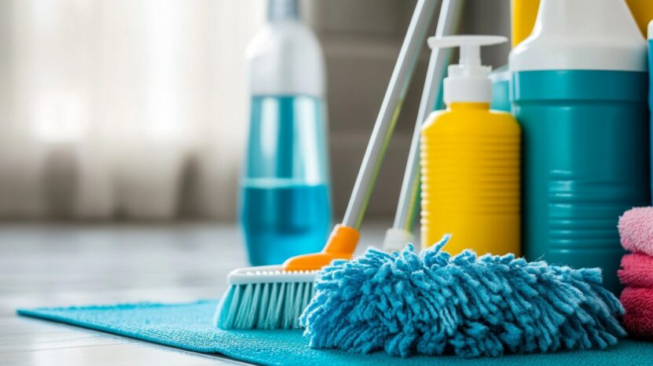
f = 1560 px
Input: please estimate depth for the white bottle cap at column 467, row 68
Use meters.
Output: 1.28 m
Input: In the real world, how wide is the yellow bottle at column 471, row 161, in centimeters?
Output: 8 cm
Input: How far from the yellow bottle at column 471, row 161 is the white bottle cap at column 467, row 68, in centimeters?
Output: 8 cm
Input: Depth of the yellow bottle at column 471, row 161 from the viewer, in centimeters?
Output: 127 cm
